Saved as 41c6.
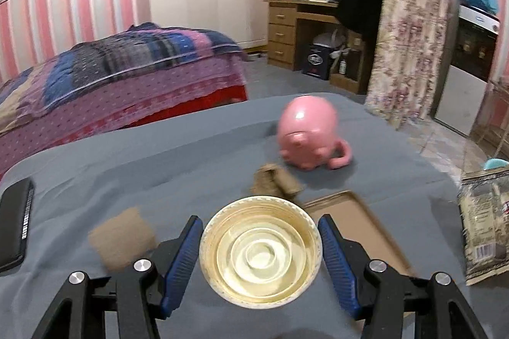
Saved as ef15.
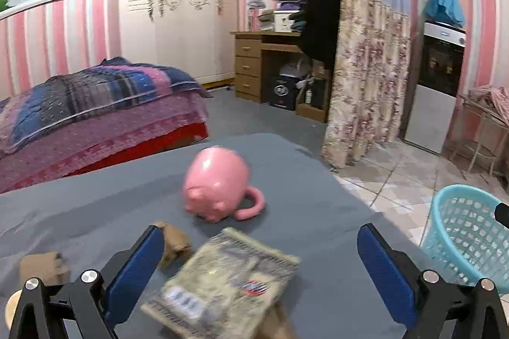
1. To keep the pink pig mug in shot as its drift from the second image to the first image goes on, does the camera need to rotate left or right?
right
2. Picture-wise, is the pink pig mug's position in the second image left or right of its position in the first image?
left
